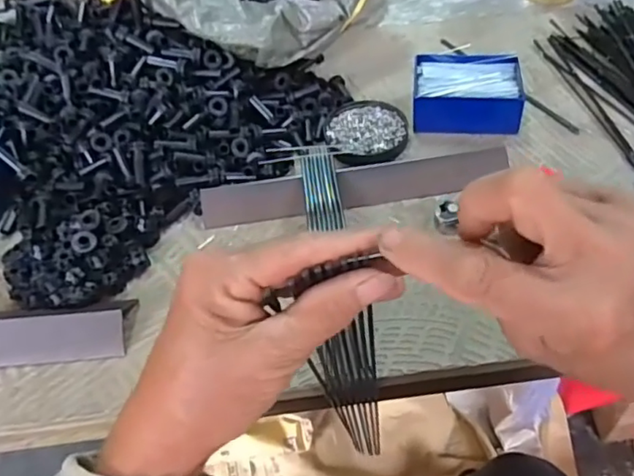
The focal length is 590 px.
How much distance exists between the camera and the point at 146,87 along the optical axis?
58.7 centimetres

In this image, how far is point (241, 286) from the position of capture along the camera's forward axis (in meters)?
0.227

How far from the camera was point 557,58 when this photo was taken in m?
0.661

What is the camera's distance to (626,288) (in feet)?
0.641

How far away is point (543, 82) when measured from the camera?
0.640 m

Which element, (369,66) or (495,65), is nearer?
(495,65)

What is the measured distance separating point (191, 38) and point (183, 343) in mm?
464

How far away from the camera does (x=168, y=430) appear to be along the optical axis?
23.3 centimetres

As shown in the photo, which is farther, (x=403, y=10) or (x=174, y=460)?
(x=403, y=10)

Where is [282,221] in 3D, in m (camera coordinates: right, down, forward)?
(-0.031, -0.016, 0.544)

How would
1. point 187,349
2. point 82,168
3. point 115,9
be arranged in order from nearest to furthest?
point 187,349, point 82,168, point 115,9

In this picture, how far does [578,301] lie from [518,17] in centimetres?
64.9

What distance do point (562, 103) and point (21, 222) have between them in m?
0.554

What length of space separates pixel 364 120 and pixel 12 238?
0.351m

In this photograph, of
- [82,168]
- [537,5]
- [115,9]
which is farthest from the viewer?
[537,5]

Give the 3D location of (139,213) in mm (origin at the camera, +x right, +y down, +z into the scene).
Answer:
(-162, -24, 555)

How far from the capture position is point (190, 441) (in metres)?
0.235

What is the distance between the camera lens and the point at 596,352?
0.196 m

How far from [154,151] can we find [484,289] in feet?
1.406

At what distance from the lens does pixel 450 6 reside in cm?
77.6

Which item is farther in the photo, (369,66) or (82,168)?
(369,66)

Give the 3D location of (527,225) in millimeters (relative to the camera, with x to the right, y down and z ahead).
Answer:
(72, -4, 196)

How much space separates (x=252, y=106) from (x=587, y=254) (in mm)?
460
